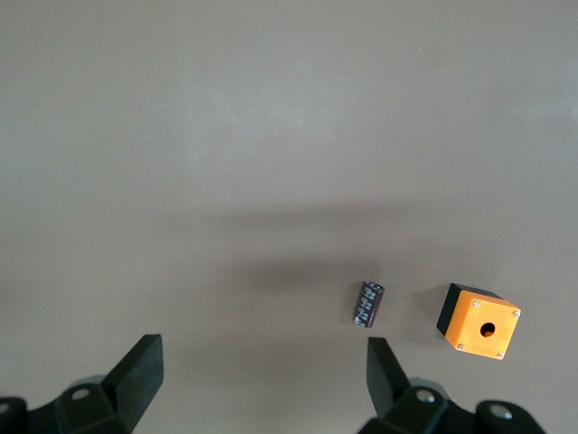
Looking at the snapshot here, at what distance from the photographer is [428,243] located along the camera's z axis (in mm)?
518

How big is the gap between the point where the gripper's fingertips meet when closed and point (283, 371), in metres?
0.43

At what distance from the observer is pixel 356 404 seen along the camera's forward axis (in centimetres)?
56.3

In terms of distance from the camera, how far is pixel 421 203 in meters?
0.51

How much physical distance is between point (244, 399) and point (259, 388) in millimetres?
32

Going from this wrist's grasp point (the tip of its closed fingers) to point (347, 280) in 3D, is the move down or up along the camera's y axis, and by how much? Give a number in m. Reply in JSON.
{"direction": "down", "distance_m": 0.034}

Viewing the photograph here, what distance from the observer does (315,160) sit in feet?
1.62

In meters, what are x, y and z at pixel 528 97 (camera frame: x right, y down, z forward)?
(0.331, -0.169, 0.483)

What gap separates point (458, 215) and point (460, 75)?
0.20 m

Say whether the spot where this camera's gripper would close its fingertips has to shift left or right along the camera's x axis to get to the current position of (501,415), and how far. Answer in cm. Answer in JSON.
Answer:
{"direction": "right", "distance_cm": 6.8}

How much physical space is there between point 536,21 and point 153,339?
1.944ft

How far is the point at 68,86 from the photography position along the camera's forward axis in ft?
1.54

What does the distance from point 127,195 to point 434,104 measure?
450 mm

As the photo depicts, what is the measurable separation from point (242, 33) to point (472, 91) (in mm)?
324

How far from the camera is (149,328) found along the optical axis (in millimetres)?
532

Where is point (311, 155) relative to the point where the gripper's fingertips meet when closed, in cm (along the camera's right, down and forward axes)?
(3.9, -14.7, 32.7)

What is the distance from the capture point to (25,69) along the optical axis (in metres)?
0.46

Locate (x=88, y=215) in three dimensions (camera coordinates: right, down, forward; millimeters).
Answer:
(-293, -4, 500)

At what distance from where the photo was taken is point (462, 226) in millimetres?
514

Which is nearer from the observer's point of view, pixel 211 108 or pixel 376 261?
pixel 211 108

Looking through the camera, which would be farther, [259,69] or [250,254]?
[250,254]

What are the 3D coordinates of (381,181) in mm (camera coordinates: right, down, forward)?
(129, -53, 499)

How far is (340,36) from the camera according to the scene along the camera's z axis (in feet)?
1.52

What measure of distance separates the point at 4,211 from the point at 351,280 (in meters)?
0.51
